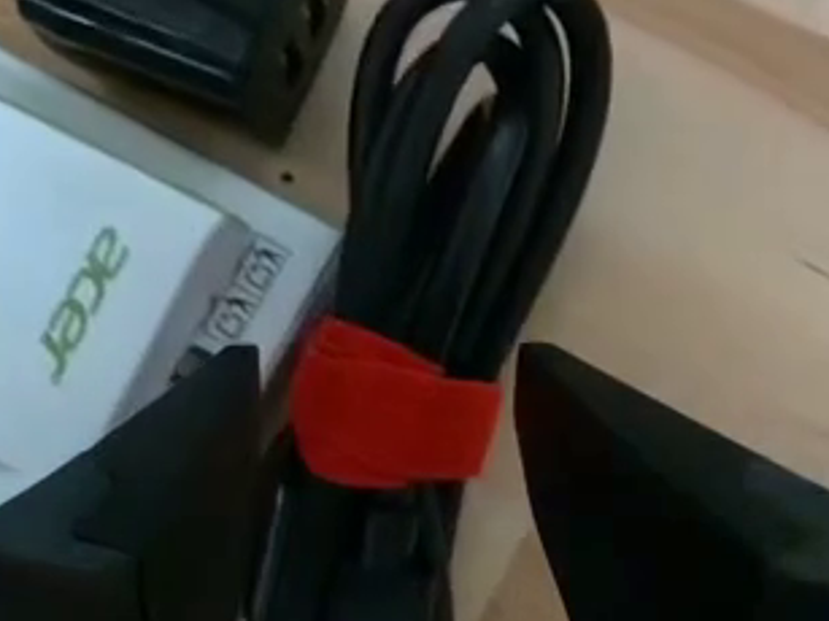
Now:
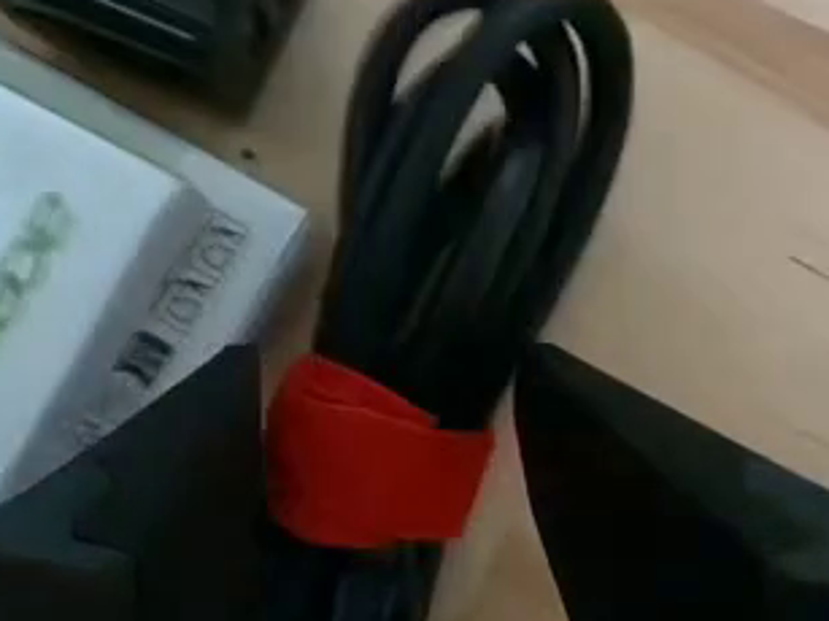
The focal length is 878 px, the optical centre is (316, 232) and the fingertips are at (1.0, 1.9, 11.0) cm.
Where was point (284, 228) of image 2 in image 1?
[321, 248]
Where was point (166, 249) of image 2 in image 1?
[213, 274]
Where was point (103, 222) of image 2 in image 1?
[156, 252]
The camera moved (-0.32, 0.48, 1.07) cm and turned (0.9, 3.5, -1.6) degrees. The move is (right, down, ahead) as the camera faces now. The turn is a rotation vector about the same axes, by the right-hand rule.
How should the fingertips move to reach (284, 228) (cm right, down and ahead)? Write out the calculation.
In image 1: (321, 248)
Lens distortion: small
Without the rotation = (321, 248) rotated by (-0.9, -3.5, 1.6) degrees = (267, 261)
Parallax in y = 261 − 228 = 33 px
Pixels from centre = 261 − 232 = 29 px
Depth = (focal length × move down − pixels from centre × move ahead) ÷ parallax = (878 × 0.48 − 29 × 1.07) ÷ 33 = (421.44 − 31.03) ÷ 33 = 390.41 ÷ 33 = 11.8 cm
Right of the camera = (x − centre x) × depth ÷ focal length = (284 − 316) × 11.8 ÷ 878 = -0.4 cm
Down from the camera = (y − centre y) × depth ÷ focal length = (228 − 232) × 11.8 ÷ 878 = -0.1 cm
Offset = (right, down, depth) − fingertips = (-0.4, -0.1, 11.8) − (1.0, 1.9, 11.0) = (-1.4, -2.0, 0.8) cm
Between the fingers? maybe
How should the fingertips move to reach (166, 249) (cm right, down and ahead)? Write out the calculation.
In image 1: (213, 274)
Lens distortion: small
Without the rotation = (213, 274) rotated by (-0.9, -3.5, 1.6) degrees = (157, 285)
Parallax in y = 285 − 249 = 36 px
Pixels from centre = 285 − 232 = 53 px
Depth = (focal length × move down − pixels from centre × move ahead) ÷ parallax = (878 × 0.48 − 53 × 1.07) ÷ 36 = (421.44 − 56.71) ÷ 36 = 364.73 ÷ 36 = 10.1 cm
Right of the camera = (x − centre x) × depth ÷ focal length = (166 − 316) × 10.1 ÷ 878 = -1.7 cm
Down from the camera = (y − centre y) × depth ÷ focal length = (249 − 232) × 10.1 ÷ 878 = 0.2 cm
Offset = (right, down, depth) − fingertips = (-1.7, 0.2, 10.1) − (1.0, 1.9, 11.0) = (-2.7, -1.7, -0.9) cm
Between the fingers? no
